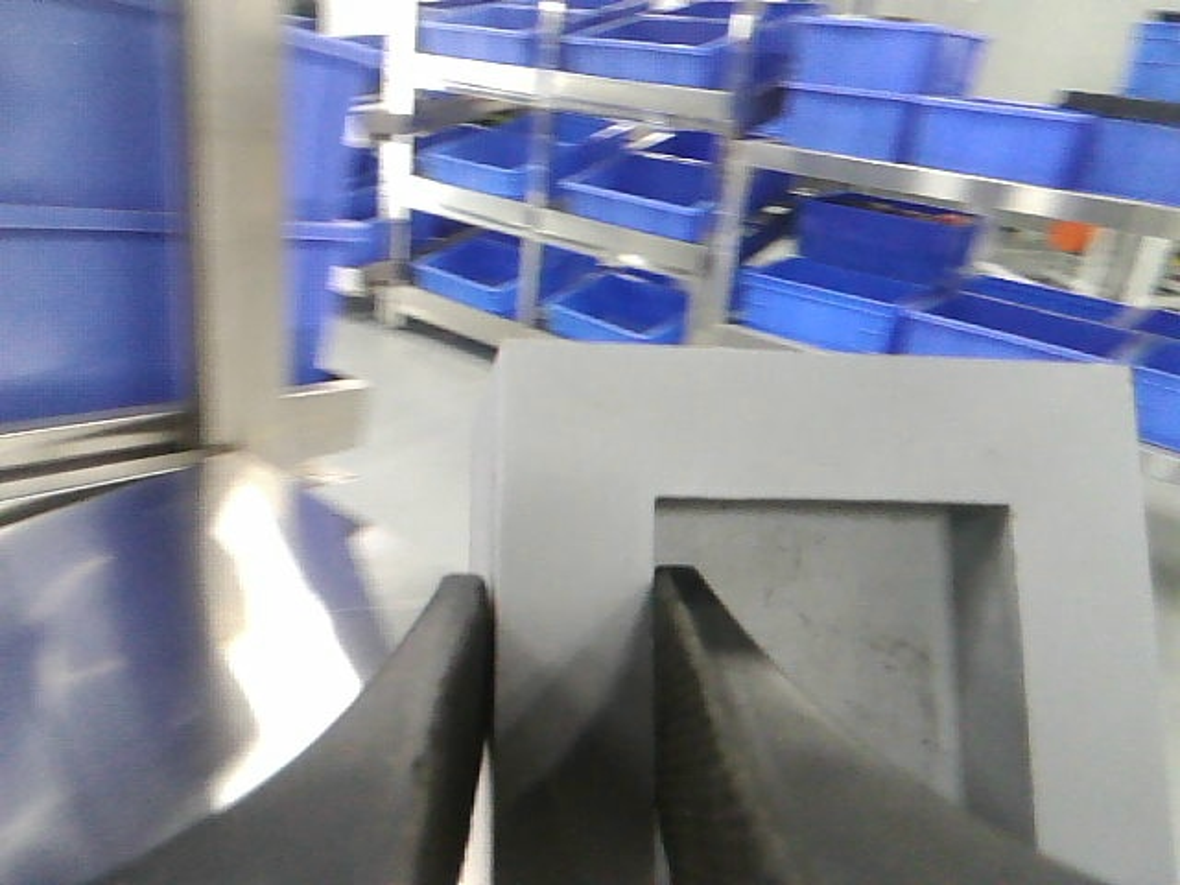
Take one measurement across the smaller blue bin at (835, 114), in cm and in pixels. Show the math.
Real size ≈ 15.9 cm
Opposite edges: (830, 152), (840, 87)
Size in the image = √((840 - 830)² + (152 - 87)²) = 66 px
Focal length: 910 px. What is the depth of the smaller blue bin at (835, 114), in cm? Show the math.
Depth = focal length × real size / size in the image = 910 × 15.9 / 66 = 219.2 cm
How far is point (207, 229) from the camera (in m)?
0.66
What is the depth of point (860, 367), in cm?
12.4
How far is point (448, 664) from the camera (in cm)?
9.1
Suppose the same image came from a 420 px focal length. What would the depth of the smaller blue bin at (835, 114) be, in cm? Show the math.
Depth = focal length × real size / size in the image = 420 × 15.9 / 66 = 101.2 cm
